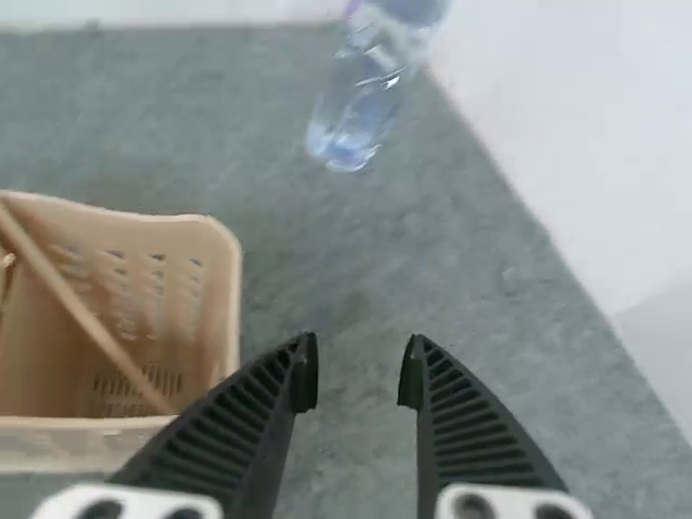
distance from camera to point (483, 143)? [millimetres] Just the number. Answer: 520
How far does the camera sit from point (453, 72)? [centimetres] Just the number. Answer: 53.6
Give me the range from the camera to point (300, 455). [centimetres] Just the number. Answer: 30.0
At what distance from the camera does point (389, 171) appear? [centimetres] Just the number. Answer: 44.1
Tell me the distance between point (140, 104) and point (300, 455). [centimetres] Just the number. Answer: 29.8
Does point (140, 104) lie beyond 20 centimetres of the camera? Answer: Yep
